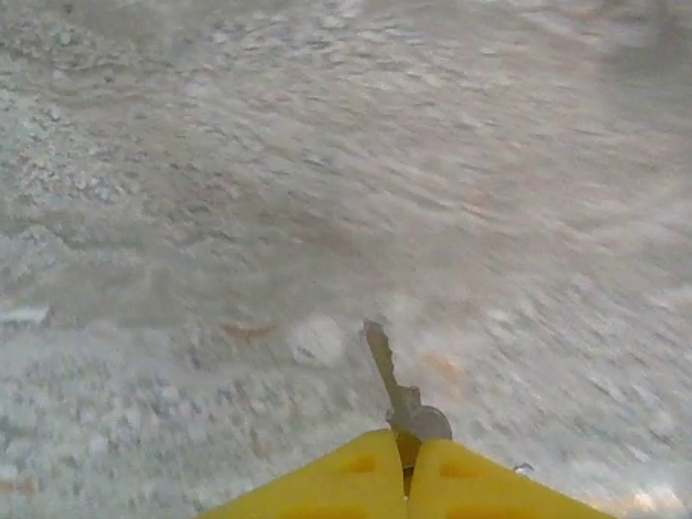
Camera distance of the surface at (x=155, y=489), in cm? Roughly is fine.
12 cm
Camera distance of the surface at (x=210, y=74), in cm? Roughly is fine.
11 cm
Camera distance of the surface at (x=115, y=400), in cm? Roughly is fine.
12 cm
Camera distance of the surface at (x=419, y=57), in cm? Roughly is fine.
12 cm
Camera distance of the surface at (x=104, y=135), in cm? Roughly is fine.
11 cm
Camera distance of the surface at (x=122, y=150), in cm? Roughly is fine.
11 cm
